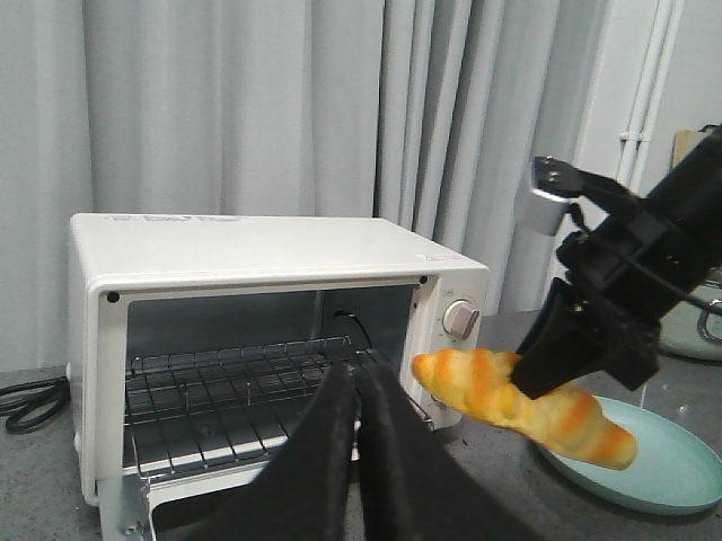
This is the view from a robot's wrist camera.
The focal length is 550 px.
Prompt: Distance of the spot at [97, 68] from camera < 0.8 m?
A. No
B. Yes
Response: B. Yes

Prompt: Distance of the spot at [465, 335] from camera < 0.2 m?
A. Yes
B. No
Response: B. No

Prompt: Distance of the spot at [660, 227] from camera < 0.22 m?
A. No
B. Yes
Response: A. No

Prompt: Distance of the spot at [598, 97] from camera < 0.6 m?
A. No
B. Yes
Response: A. No

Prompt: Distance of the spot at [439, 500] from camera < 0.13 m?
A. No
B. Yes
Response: B. Yes

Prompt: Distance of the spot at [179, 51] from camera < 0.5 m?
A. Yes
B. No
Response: B. No

